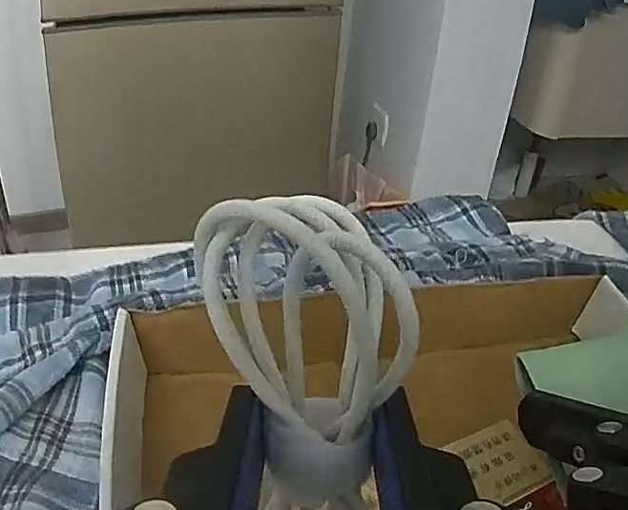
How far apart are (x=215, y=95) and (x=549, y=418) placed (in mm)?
928

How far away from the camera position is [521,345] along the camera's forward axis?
29.1cm

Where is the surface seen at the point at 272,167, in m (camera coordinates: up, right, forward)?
(0.168, -0.080, 1.121)

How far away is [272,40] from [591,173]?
1.67 meters

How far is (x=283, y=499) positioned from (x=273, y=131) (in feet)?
3.29

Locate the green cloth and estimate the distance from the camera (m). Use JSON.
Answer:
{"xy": [607, 382], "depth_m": 0.184}

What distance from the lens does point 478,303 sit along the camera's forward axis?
273 mm

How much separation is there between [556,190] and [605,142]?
0.32m

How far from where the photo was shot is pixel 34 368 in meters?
0.23

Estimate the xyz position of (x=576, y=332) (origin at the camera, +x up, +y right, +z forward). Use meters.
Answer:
(-0.043, 0.143, 0.296)

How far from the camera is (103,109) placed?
943mm

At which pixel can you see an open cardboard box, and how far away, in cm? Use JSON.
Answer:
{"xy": [122, 401], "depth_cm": 20.4}

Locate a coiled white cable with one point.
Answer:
(311, 315)

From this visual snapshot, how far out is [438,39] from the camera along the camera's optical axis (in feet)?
3.83

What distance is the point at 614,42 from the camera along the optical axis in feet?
4.11

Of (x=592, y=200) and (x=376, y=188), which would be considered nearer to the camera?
(x=376, y=188)

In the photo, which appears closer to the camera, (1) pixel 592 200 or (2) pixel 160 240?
(2) pixel 160 240

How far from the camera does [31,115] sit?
1.37 meters

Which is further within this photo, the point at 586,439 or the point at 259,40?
the point at 259,40

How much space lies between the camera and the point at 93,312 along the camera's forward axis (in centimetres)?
27.3
